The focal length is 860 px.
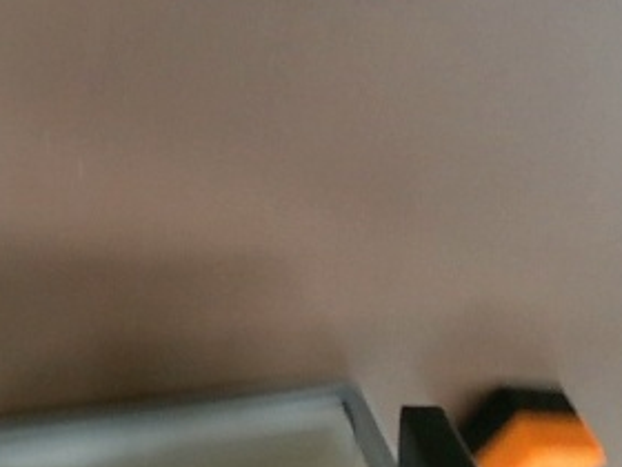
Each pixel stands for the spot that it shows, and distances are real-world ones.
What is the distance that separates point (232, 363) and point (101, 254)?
14.9 cm

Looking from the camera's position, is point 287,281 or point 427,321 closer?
point 287,281

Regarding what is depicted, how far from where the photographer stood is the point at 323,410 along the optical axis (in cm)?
63.2

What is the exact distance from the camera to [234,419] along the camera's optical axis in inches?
23.76

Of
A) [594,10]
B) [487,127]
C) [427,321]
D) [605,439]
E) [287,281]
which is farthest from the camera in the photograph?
[605,439]

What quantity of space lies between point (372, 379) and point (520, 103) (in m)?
0.250

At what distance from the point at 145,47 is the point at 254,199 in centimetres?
12.4

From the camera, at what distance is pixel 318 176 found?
1.612 ft

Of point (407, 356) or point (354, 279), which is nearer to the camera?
point (354, 279)

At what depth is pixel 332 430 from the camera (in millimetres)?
641

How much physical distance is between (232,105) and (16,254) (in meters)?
0.145

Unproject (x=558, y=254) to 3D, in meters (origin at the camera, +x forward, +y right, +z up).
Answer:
(0.621, 0.167, -0.012)

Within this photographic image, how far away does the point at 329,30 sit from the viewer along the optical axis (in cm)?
42.0

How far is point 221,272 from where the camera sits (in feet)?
1.716

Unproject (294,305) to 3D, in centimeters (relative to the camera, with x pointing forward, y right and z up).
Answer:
(56.7, -1.2, -4.5)

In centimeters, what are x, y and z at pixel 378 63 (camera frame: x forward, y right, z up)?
(44.6, 3.4, 8.8)

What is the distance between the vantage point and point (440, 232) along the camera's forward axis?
22.11 inches

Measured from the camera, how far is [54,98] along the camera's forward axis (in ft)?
1.298

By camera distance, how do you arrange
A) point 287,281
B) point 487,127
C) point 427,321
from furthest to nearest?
point 427,321
point 287,281
point 487,127

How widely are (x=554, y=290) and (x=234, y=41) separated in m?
0.347

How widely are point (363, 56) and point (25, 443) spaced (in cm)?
32.3

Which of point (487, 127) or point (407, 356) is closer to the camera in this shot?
point (487, 127)

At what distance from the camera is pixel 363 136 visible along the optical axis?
0.479 meters
